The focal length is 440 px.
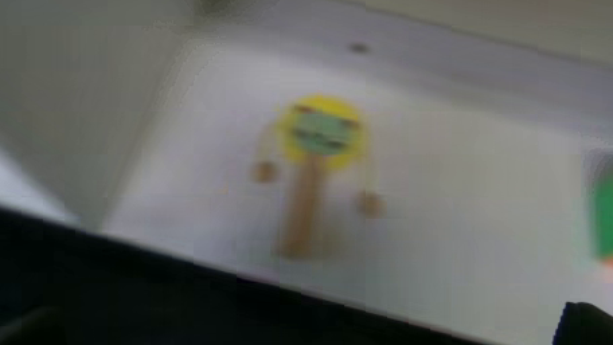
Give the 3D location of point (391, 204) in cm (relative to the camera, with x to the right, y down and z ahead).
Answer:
(4.9, 1.9, 26.0)

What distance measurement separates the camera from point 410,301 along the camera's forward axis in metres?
0.237

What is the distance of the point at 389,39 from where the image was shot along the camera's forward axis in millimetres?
313

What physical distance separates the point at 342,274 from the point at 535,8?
214 mm

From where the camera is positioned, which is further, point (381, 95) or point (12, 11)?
point (381, 95)

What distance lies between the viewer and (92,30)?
0.184m

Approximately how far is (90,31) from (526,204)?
253mm

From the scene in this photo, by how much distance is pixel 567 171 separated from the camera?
286mm

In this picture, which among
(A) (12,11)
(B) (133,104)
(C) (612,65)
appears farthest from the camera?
(C) (612,65)

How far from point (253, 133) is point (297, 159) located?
3.2cm

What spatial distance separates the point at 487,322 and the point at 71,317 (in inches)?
10.30

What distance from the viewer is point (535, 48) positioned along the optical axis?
0.325 meters

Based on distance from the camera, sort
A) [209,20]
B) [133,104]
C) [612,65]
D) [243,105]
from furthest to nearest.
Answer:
[612,65] > [209,20] > [243,105] > [133,104]

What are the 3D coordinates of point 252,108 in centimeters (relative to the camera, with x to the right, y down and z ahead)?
(-3.4, -4.0, 27.5)

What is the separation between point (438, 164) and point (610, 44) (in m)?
0.154

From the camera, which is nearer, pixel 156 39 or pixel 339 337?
pixel 156 39

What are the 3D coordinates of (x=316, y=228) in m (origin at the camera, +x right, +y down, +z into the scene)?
(0.005, 0.032, 0.247)

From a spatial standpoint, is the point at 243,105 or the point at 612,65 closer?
the point at 243,105

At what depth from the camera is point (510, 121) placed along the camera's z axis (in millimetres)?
296

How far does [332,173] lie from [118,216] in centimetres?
12.4

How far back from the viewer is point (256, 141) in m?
0.266

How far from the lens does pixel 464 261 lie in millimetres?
251

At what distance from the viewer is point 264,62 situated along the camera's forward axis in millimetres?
291
